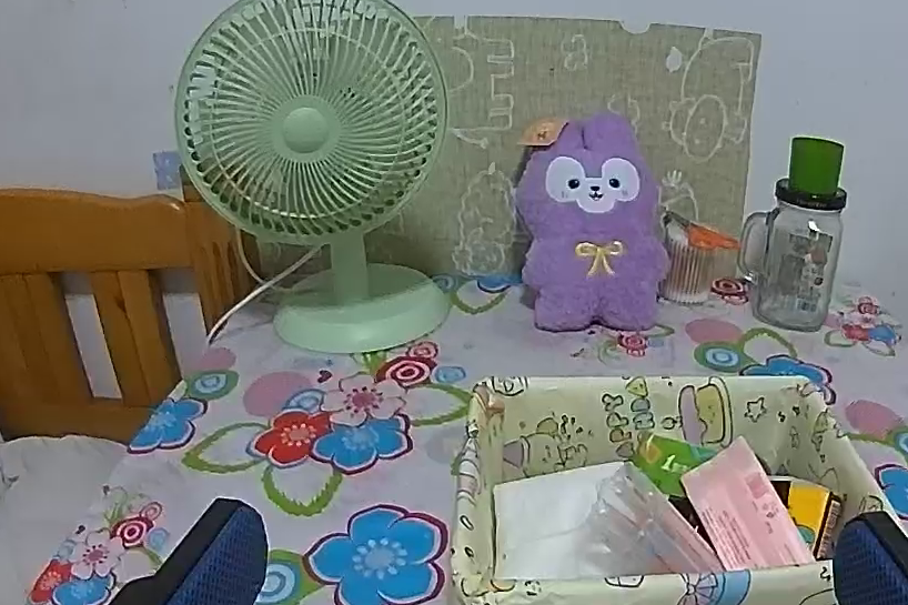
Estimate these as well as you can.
Prompt: A hand sweeping in sideways from the right side of the frame would come level with which one first, the purple plush bunny at [593, 238] or the green lid at [816, 167]?
Response: the green lid

Prompt: Someone sees this photo directly on a screen. Which half, left or right, should they look at to find the part of the patterned board at [652, 91]?
Response: right

Prompt: If the green lid at [816, 167] were nudged slightly to the right in the image, would the gap between it and the green desk fan at [319, 158] in the photo shrink?
Response: no

